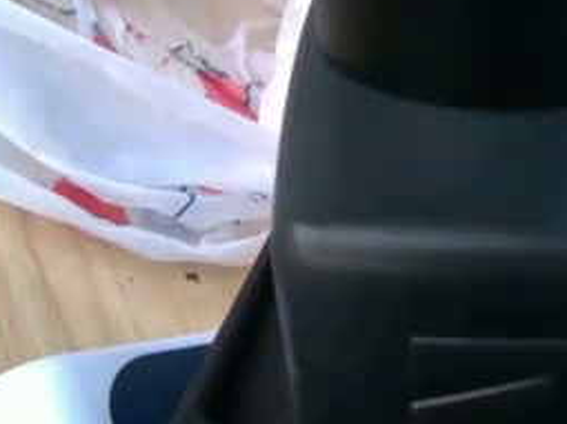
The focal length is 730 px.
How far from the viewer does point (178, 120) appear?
10.20 inches

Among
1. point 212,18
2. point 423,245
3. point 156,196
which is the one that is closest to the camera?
point 423,245

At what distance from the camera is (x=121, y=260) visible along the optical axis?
0.828ft

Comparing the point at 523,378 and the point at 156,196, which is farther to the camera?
the point at 156,196

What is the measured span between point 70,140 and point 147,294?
0.180 ft

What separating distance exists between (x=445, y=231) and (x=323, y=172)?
0.036 ft

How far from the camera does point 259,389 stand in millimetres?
86

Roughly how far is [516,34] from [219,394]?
0.053 metres

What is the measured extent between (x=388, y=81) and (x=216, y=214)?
0.691 ft

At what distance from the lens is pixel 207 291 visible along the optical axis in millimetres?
275

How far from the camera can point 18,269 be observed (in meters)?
0.220

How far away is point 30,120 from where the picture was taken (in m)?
0.228

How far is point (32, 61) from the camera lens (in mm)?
230

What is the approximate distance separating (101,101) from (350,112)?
0.193m

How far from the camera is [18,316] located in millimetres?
209

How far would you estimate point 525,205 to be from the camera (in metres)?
0.051

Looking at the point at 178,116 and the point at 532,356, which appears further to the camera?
the point at 178,116

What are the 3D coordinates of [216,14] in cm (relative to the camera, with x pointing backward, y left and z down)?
(-43.4, 3.6, -11.2)

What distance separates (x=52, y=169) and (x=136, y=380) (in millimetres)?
118

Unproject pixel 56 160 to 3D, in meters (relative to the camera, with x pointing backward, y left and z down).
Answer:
(-0.232, 0.066, -0.015)

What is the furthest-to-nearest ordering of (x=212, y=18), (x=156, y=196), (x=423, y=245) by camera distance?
1. (x=212, y=18)
2. (x=156, y=196)
3. (x=423, y=245)

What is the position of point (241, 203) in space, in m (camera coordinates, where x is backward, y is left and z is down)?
(-0.274, 0.014, -0.003)
